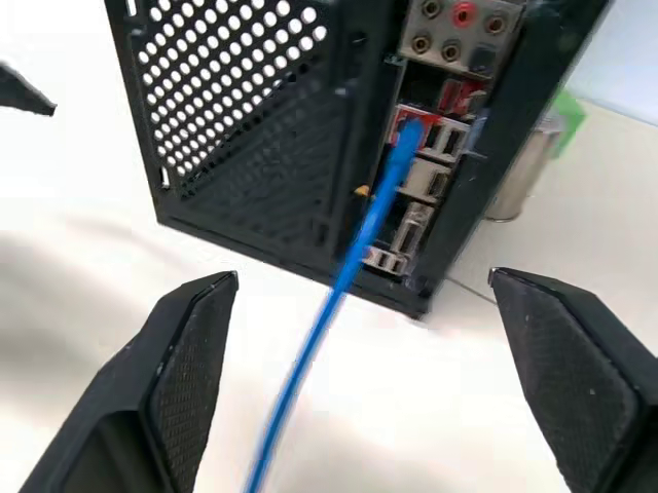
Where in the image can you see a port?
=> [433, 136]
Which one's nearer, the point at [186, 430] or the point at [87, 264]?
=> point at [186, 430]
Which sits further from the lens, the point at [469, 231] or the point at [419, 320]?
=> point at [419, 320]
Point to a metal can.
=> [531, 171]
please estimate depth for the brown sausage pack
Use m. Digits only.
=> Brown sausage pack not found.
